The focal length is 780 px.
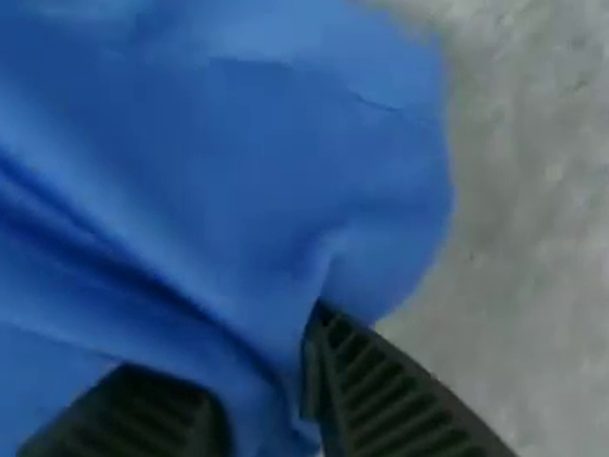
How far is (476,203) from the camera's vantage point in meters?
0.272

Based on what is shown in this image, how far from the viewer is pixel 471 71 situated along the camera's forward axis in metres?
0.260

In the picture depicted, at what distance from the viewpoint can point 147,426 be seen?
0.102 meters

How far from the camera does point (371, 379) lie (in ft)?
0.362
